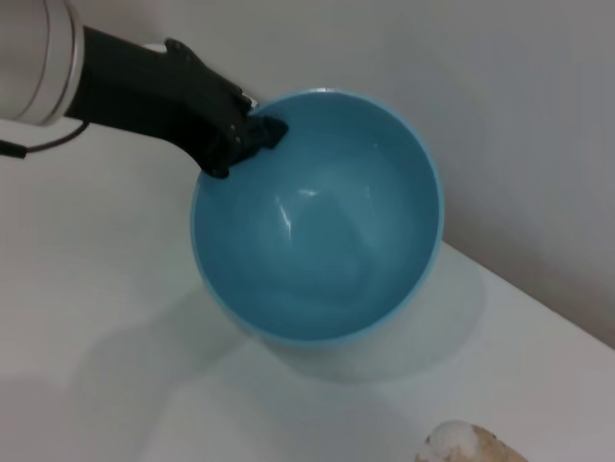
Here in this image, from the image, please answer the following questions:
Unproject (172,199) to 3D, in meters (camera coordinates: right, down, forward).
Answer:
(-0.120, -0.028, 0.493)

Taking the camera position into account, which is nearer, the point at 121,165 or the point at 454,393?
the point at 454,393

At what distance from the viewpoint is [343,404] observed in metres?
0.35

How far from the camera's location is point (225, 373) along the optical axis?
364mm

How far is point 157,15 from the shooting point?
26.11 inches

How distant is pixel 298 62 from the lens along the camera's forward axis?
0.52 meters

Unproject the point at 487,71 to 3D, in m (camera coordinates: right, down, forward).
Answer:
(0.112, -0.103, 0.378)

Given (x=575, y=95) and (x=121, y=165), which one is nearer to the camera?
(x=575, y=95)

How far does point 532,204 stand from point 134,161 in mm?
345

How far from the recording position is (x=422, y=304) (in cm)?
40.0

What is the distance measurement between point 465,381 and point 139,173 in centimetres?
33.0

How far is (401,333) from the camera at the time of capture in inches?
15.06

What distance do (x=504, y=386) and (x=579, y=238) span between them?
0.12 meters

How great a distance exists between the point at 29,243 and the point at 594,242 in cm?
41.3

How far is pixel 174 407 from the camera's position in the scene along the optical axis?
13.74 inches

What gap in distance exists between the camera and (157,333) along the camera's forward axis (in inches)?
15.35

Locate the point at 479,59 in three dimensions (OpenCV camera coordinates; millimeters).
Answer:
(107, -111, 377)

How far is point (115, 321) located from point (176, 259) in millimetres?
66

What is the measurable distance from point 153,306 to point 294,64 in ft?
0.84

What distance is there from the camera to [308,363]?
36.9 cm
